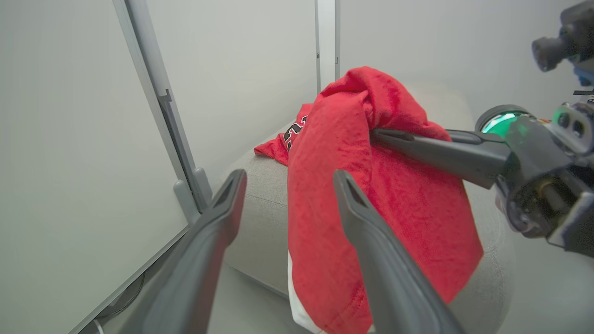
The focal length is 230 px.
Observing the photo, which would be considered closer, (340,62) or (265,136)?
(265,136)

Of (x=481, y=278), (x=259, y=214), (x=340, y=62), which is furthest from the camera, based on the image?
(x=340, y=62)

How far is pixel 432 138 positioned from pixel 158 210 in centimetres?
71.5

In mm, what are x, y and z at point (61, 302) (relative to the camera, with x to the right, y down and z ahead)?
(-514, 310, 458)

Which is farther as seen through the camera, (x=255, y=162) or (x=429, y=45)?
(x=429, y=45)

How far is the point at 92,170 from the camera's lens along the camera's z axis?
19.18 inches

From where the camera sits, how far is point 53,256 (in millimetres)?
439

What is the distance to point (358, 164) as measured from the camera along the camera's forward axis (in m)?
0.140

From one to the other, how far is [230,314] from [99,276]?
0.332m

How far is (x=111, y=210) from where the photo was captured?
0.533m

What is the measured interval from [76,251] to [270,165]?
18.51 inches

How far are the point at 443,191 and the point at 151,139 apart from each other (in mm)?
668

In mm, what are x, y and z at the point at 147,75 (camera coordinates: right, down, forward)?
(-379, -215, 565)

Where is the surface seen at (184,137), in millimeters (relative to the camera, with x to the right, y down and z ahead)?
(-344, -70, 688)

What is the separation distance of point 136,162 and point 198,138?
0.678 ft

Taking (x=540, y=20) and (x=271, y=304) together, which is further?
(x=540, y=20)

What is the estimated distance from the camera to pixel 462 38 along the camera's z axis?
3.181 feet

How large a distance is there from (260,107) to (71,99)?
0.632 meters

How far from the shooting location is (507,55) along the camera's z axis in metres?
0.916

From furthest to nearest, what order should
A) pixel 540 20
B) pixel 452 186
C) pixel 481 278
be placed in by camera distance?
pixel 540 20
pixel 481 278
pixel 452 186

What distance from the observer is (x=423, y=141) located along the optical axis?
5.74 inches

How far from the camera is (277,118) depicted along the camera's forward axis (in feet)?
3.698

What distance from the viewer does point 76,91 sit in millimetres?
441
